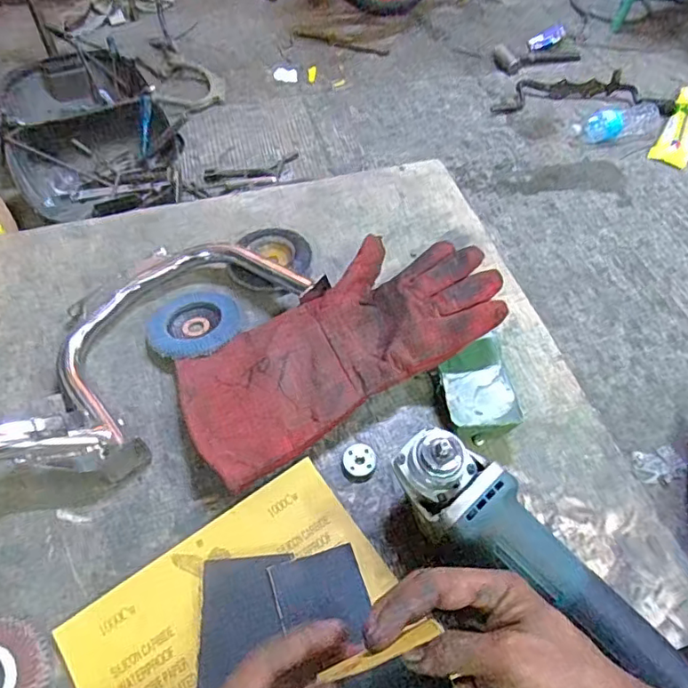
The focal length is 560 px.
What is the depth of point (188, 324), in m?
0.567
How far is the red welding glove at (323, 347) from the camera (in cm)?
52.6
